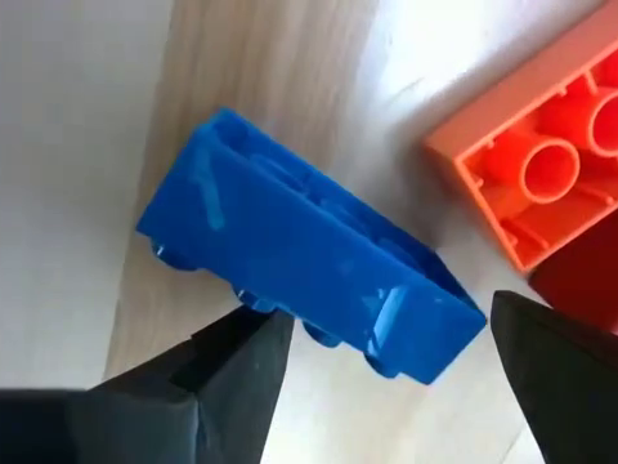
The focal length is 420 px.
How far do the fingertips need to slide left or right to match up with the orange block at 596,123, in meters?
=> My estimate is 0.041 meters right.
